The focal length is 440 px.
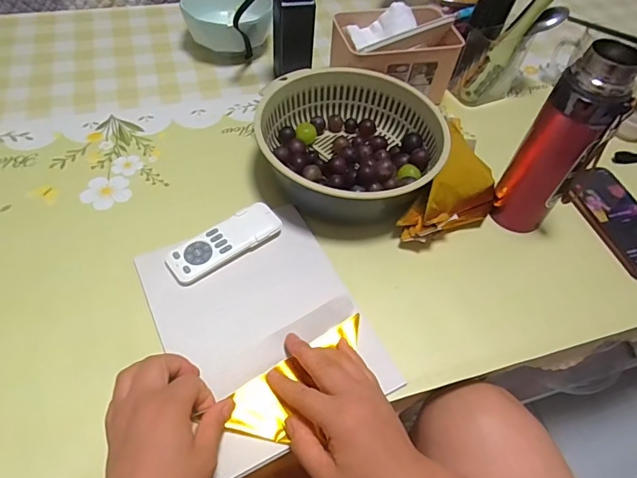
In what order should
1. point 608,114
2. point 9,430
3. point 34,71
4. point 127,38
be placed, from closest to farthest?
point 9,430 < point 608,114 < point 34,71 < point 127,38

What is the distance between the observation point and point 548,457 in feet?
1.316

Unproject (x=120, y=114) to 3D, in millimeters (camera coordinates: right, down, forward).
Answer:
(-277, -174, 623)

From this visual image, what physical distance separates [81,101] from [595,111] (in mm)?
639

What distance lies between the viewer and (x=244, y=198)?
546 millimetres

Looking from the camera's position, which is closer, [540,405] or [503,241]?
[503,241]

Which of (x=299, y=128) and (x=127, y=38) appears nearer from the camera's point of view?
(x=299, y=128)

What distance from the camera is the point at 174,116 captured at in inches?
24.82

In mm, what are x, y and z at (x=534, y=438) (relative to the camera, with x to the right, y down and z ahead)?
(198, 182, 406)

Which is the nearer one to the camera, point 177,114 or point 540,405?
point 177,114

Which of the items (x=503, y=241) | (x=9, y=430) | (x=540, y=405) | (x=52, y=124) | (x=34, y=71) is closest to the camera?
(x=9, y=430)

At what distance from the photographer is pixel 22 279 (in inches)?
17.44

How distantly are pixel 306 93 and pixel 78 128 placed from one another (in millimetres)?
310

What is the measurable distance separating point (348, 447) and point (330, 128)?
42.2 cm

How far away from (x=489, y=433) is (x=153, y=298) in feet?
1.125

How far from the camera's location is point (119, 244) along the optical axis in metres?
0.490

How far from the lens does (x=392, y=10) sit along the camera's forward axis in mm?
652

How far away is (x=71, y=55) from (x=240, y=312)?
0.539 meters

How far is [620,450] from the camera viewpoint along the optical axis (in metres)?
0.906

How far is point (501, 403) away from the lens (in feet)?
1.383

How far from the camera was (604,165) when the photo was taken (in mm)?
622

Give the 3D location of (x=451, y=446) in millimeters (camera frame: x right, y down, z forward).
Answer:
(121, 189, 404)

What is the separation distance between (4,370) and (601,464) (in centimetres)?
105.7
